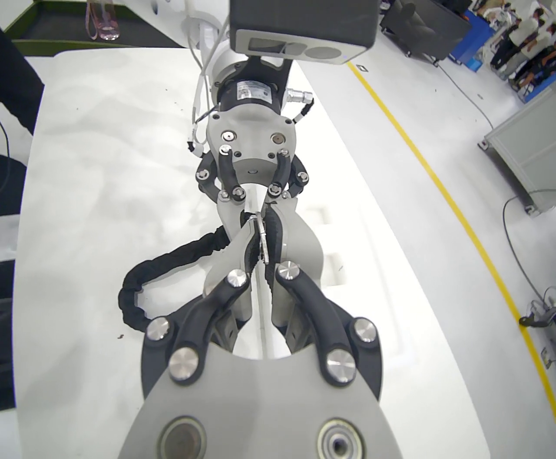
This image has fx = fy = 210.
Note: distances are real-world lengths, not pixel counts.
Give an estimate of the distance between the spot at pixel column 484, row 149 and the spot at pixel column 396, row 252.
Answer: 289.7 cm
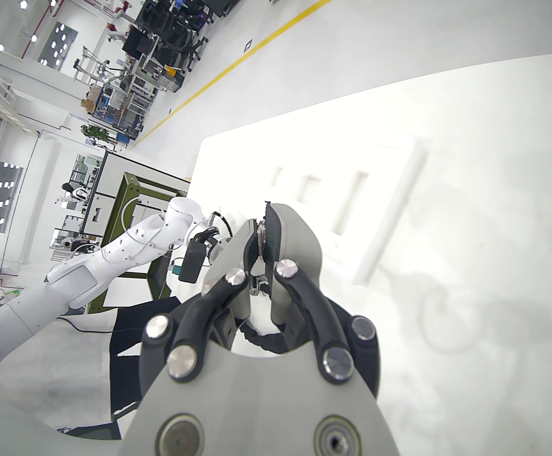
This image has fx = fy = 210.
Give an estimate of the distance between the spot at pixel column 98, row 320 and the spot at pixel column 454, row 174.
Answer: 104.3 cm
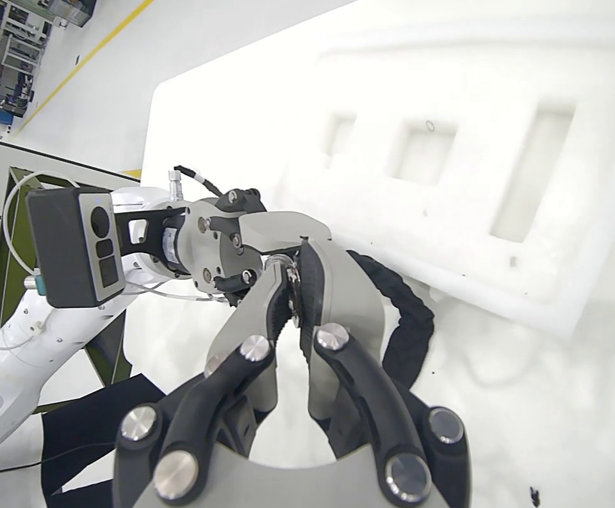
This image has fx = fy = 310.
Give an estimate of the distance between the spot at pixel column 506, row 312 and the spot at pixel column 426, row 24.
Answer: 27.4 cm
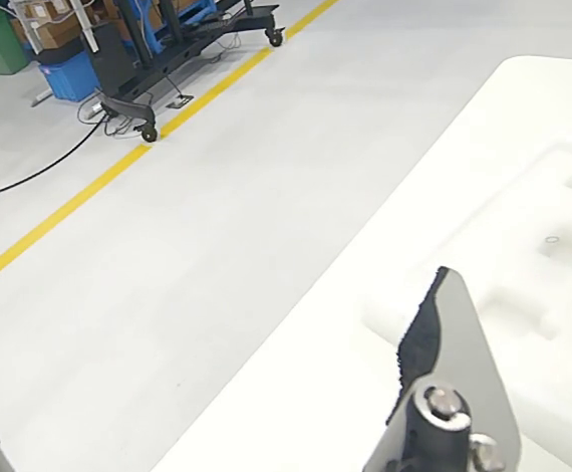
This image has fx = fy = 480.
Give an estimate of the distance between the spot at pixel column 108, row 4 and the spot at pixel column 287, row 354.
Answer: 266.2 cm
